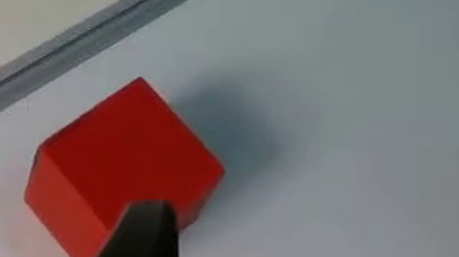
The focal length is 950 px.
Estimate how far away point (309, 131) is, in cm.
43.5
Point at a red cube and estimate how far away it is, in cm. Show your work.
Pixel: (127, 153)
Opposite edges: (54, 234), (185, 126)
Apparent size = √((185 - 54)² + (234 - 126)²) = 170 px
Actual size ≈ 6.6 cm
Depth = focal length × actual size / apparent size = 950 × 6.6 / 170 = 36.9 cm
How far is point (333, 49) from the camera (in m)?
0.467
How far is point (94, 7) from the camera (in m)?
0.449
